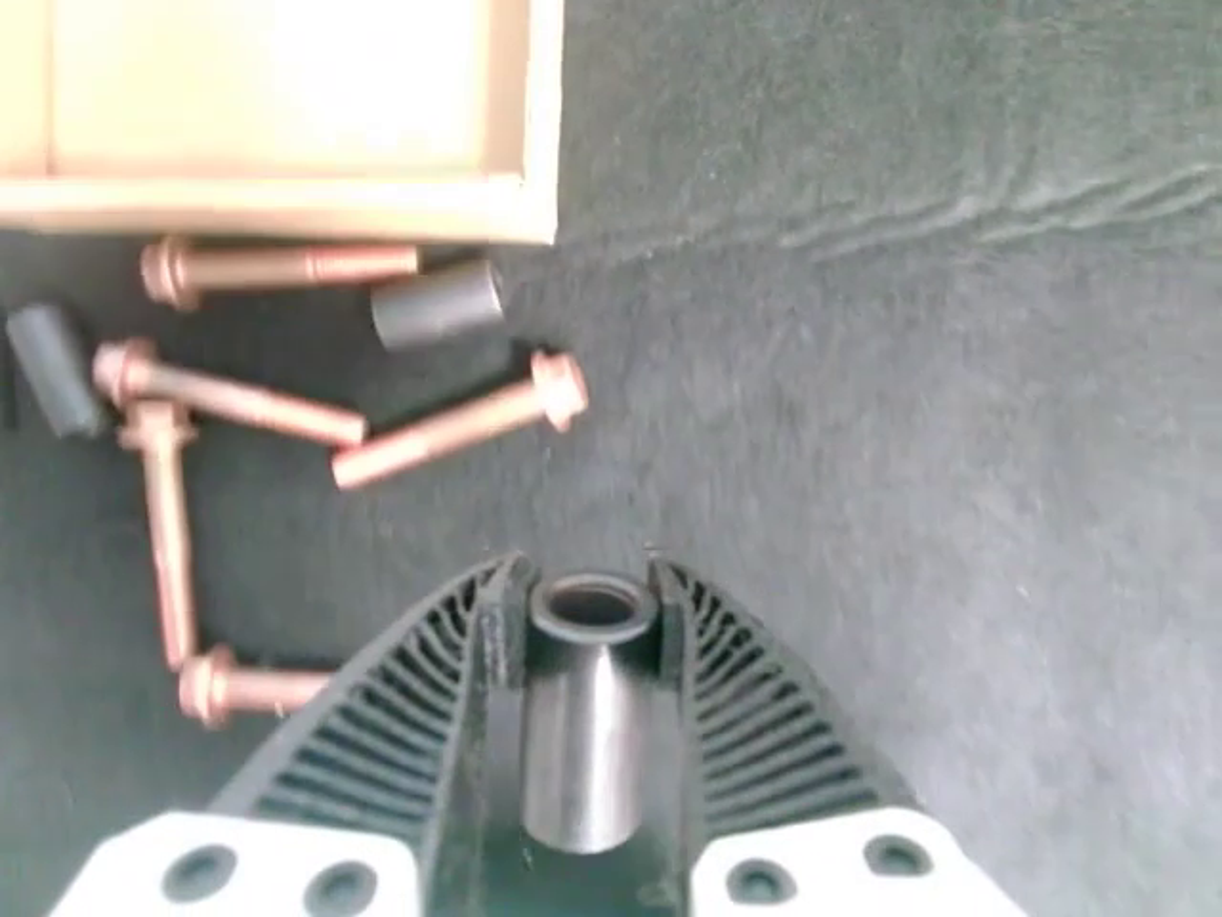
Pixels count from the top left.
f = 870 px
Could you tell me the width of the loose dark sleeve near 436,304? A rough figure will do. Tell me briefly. 2 cm, roughly.
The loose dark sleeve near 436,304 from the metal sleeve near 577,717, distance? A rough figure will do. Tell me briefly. ~15 cm
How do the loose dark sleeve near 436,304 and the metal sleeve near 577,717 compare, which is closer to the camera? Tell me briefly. Looks like the metal sleeve.
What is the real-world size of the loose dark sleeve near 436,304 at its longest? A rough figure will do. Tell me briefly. 4 cm or so.
